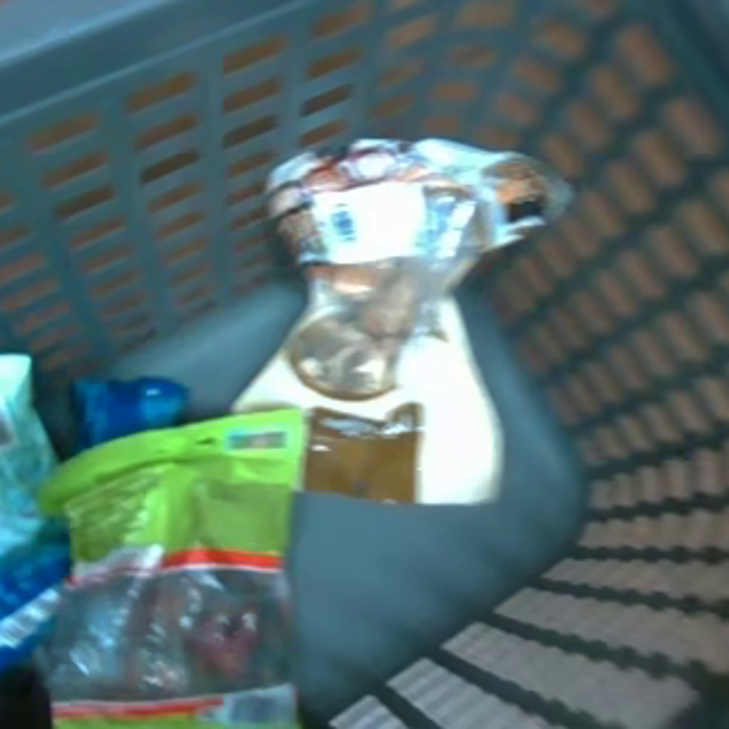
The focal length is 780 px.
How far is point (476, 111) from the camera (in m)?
0.36
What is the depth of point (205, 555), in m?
0.42
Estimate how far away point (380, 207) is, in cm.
37.9
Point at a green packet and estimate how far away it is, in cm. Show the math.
Location: (166, 658)
Edge pixels: (71, 578), (287, 581)
Apparent size = √((287 - 71)² + (581 - 578)²) = 216 px
Actual size ≈ 11.6 cm
Depth = focal length × actual size / apparent size = 780 × 11.6 / 216 = 41.9 cm
